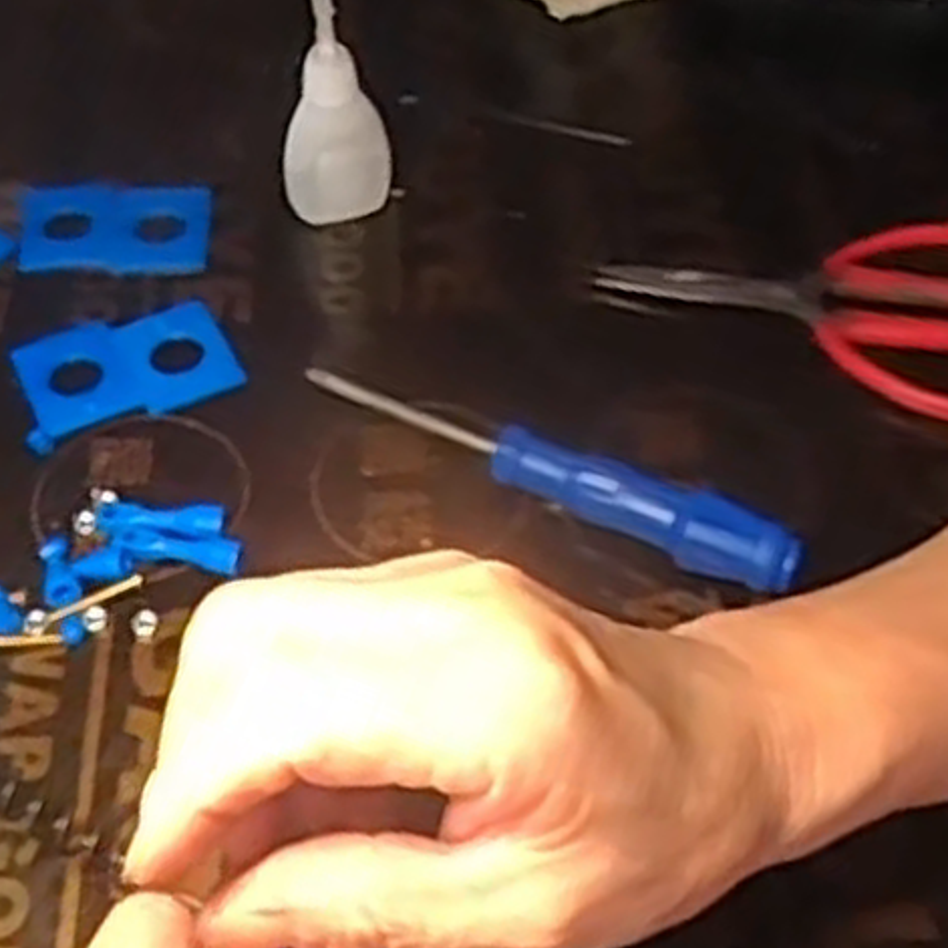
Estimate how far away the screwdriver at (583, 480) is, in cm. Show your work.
Edge pixels: (311, 367), (797, 578)
Actual size across the line of sight ≈ 15.0 cm
Size in the image = √((797 − 311)² + (578 − 367)²) = 530 px
Focal length ≈ 1510 px
Distance = focal length × actual size / size in the image = 1510 × 15.0 / 530 = 42.7 cm
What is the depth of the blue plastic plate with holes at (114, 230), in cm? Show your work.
Edge pixels: (20, 228), (211, 230)
Actual size across the line of sight ≈ 6.7 cm
Size in the image = √((211 − 20)² + (230 − 228)²) = 191 px
Distance = focal length × actual size / size in the image = 1510 × 6.7 / 191 = 53.0 cm
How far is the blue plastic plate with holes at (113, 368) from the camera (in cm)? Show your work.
Edge pixels: (26, 402), (228, 339)
Actual size across the line of sight ≈ 6.7 cm
Size in the image = √((228 − 26)² + (402 − 339)²) = 212 px
Distance = focal length × actual size / size in the image = 1510 × 6.7 / 212 = 47.7 cm
